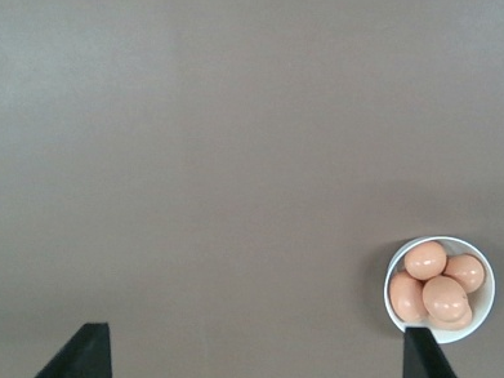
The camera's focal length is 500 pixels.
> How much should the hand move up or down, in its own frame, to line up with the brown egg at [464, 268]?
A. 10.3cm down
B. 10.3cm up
A
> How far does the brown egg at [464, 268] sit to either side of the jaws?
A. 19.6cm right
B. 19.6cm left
A
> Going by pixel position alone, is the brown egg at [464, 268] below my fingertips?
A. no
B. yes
A
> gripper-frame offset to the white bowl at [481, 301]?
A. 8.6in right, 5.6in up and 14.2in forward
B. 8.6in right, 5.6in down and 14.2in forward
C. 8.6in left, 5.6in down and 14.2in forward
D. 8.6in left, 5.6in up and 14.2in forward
B
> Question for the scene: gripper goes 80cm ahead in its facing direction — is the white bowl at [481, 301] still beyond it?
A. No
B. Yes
A
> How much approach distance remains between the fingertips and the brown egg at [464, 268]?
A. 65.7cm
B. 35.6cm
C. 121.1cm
B
